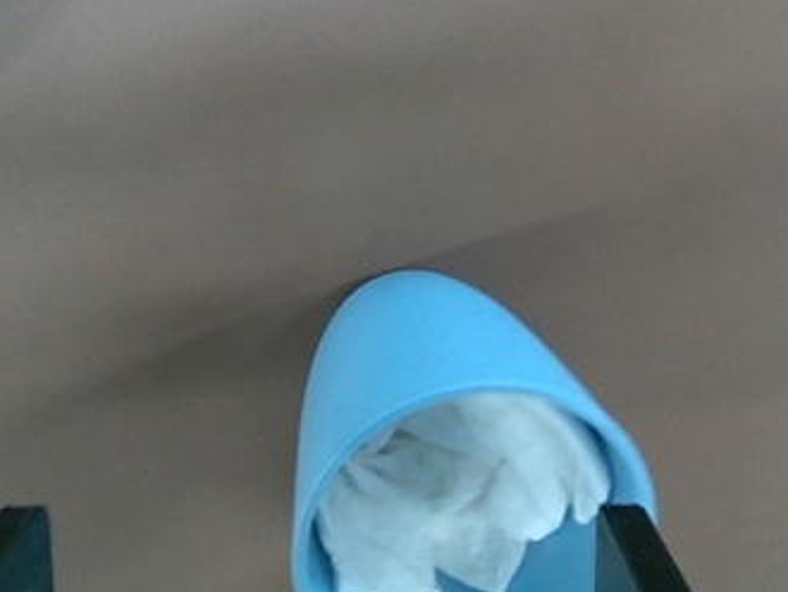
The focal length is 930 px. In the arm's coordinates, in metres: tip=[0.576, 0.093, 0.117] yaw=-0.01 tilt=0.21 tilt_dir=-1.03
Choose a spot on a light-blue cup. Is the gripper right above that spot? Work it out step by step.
Light-blue cup: at (416, 342)
Spot straight below the gripper: (318, 435)
Offset right in the picture ≈ 0.025 m
Offset up in the picture ≈ 0.007 m
Picture right, in the arm's axes = (cos(yaw), sin(yaw)) = (cos(-0.01), sin(-0.01)) = (1.000, -0.010)
Picture up, in the arm's axes = (-sin(yaw), cos(yaw)) = (0.010, 1.000)
Move = offset right * picture right + offset up * picture up = 0.025 * (1.000, -0.010) + 0.007 * (0.010, 1.000) = (0.025, 0.007) m
Target = tip + move = (0.576, 0.093) + (0.025, 0.007) = (0.601, 0.100) m
Length of the move = sqrt(0.025^2 + 0.007^2) = 0.026 m
Lined up (within 0.02 m)? 0.026 >= 0.02, so no
